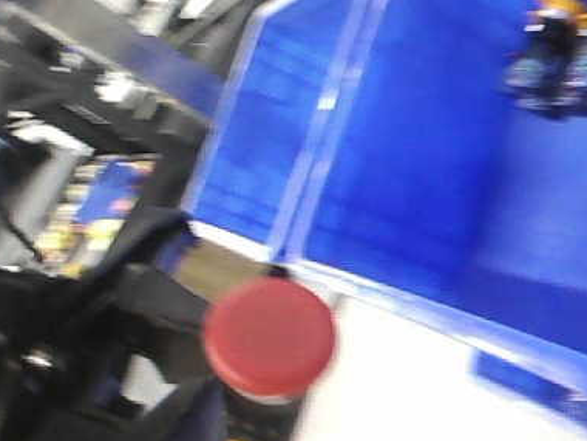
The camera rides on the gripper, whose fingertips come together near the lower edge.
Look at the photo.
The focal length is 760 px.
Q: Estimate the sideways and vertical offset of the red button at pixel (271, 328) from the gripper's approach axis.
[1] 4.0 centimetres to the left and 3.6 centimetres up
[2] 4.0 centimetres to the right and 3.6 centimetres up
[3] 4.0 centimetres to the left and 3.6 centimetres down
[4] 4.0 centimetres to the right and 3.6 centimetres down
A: 3
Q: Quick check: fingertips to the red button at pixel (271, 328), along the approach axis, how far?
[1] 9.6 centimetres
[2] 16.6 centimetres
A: 1
